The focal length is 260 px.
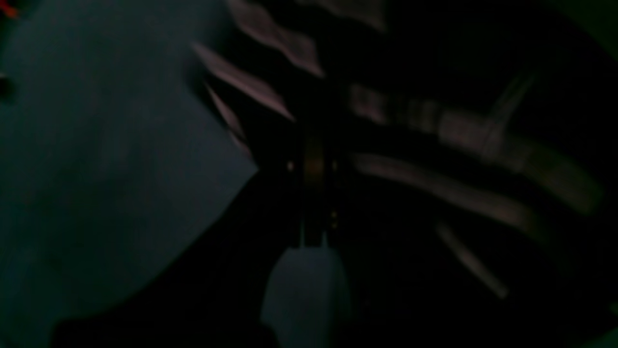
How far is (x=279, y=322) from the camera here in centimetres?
16.5

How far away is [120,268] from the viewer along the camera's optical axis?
0.183m

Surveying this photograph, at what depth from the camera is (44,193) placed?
19.1 cm

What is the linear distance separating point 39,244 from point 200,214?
139mm

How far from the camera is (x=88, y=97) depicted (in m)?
0.180

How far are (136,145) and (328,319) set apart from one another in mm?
168

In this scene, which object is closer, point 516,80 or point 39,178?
point 516,80

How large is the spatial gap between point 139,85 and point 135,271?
0.127 m

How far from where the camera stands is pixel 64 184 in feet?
0.614

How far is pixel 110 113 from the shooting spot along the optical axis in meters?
0.178

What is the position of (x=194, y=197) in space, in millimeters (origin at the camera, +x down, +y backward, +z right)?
(13, -171, -78)

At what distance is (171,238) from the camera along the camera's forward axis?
0.576 ft

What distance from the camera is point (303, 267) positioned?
0.528ft

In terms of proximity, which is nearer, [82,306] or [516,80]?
[516,80]

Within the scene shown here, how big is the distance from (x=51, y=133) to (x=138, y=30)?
9.9cm

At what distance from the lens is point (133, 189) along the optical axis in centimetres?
17.8

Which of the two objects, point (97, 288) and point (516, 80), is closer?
point (516, 80)

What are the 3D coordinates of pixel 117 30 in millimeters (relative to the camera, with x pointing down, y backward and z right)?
(-100, -177, -134)

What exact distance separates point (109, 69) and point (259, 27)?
0.358ft

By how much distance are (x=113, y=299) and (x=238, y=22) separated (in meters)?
0.208

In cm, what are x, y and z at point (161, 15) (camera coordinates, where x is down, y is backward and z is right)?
(-10.7, -17.3, -10.2)
